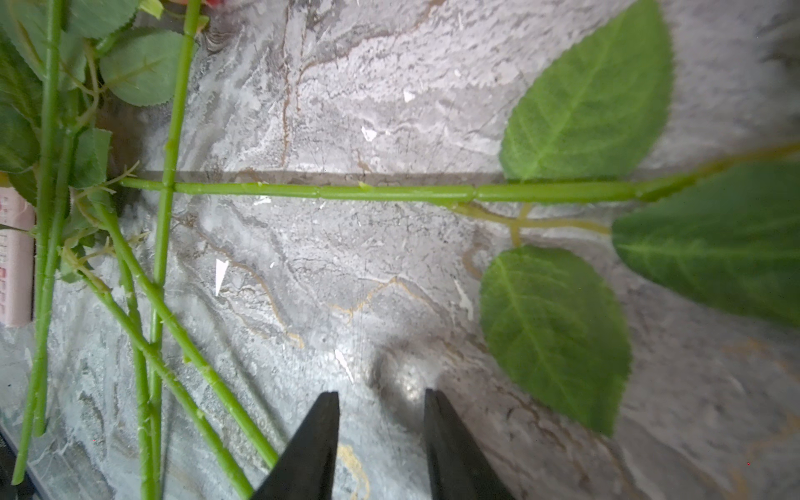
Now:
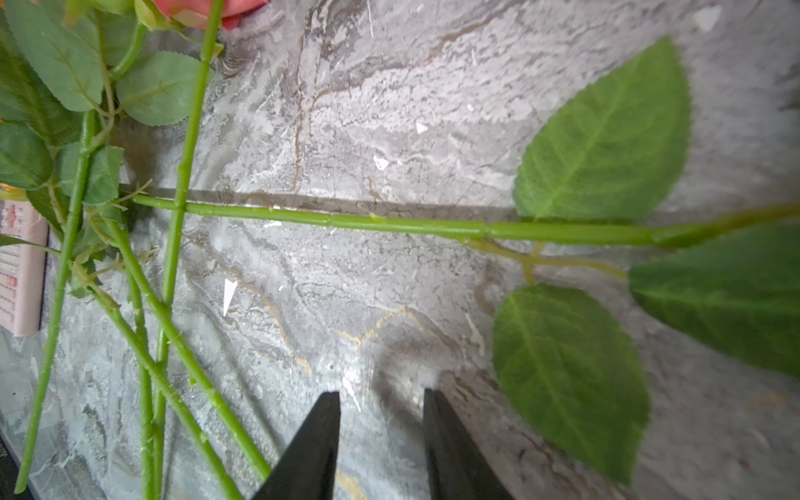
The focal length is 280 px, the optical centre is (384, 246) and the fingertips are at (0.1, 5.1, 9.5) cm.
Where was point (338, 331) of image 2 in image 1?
[330, 304]
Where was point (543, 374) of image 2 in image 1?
[530, 332]
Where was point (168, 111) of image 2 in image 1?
[155, 90]
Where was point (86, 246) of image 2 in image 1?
[74, 231]
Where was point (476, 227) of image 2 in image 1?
[464, 191]
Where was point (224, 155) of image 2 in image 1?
[211, 134]
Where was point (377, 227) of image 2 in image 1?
[367, 197]
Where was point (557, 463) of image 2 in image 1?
[543, 420]
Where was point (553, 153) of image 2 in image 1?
[538, 114]
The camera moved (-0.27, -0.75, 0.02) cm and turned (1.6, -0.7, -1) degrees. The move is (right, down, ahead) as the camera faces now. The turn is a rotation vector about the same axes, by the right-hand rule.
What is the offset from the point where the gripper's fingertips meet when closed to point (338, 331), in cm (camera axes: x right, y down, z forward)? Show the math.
Same point in image 1: (330, 304)
Lens distortion: small, but non-square pixels can throw off triangulation
Estimated depth ~ 11.9 cm
Right of the camera ~ -1.9 cm
Down from the camera ~ 3.3 cm
Offset = (right, down, depth) - fingertips = (-1.9, 3.3, 11.9) - (0.1, 5.1, 9.5) = (-2.0, -1.8, 2.4) cm
Is that point where the fingertips would close? no
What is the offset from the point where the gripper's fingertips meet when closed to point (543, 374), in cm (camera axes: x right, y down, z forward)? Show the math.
Same point in image 1: (530, 332)
Lens distortion: small
With the camera's turn undone = (530, 332) rotated by (-1.6, 0.7, 1) degrees = (534, 344)
Disparity in y = 344 - 374 = -30 px
Pixels from centre = 344 - 246 = 98 px
Depth = (focal length * move down - pixels from centre * move ahead) / disparity = (280 * (-0.75) - 98 * 0.02) / (-30) = (-210 - 1.96) / (-30) = -211.96 / (-30) = 7.1 cm
Right of the camera ~ 4.0 cm
Down from the camera ~ 3.0 cm
Offset = (right, down, depth) - fingertips = (4.0, 3.0, 7.1) - (0.1, 5.1, 9.5) = (3.9, -2.1, -2.4) cm
Is that point where the fingertips would close? no
